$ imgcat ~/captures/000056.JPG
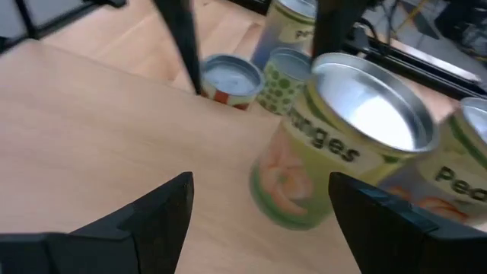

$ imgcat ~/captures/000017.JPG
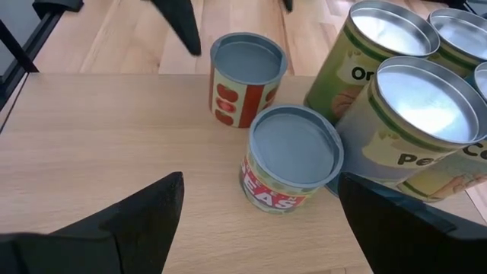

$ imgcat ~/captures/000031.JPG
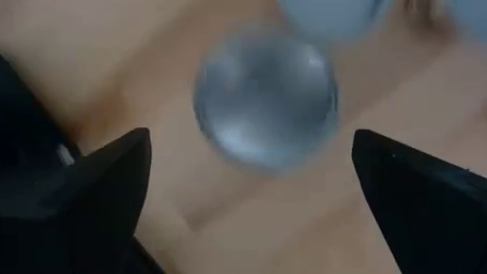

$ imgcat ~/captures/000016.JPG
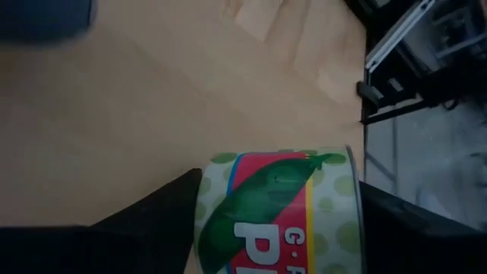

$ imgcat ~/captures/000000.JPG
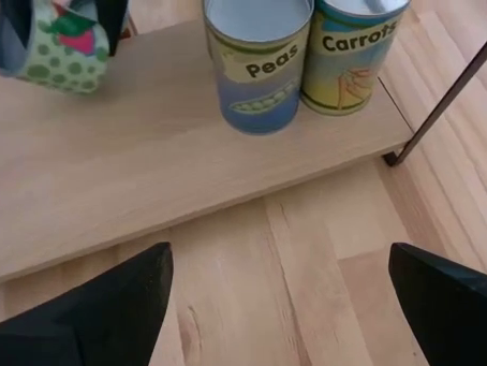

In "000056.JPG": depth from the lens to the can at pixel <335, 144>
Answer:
11.5 cm
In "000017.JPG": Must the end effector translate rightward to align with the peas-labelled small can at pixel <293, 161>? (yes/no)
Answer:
yes
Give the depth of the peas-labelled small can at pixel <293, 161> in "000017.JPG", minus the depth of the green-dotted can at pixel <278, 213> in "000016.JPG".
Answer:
8.6 cm
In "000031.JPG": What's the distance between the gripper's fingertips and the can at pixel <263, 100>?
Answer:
5.0 cm
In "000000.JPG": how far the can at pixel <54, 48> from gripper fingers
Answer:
23.2 cm
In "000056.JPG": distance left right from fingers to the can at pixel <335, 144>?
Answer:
3.3 cm to the right
